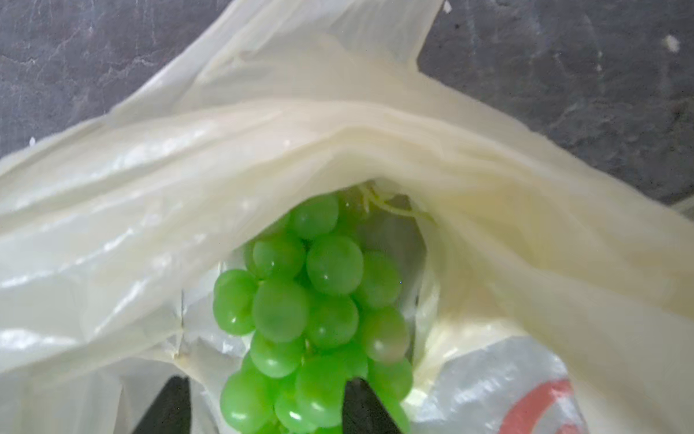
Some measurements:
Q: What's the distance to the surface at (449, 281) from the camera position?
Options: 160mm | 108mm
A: 160mm
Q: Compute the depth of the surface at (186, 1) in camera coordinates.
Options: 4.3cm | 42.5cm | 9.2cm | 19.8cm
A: 19.8cm
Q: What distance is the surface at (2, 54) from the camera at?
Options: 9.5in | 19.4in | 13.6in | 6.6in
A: 9.5in
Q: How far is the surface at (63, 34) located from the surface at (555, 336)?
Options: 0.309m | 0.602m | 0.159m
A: 0.309m
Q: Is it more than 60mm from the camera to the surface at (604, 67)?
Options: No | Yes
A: Yes
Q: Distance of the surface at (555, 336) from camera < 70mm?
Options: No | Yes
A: No
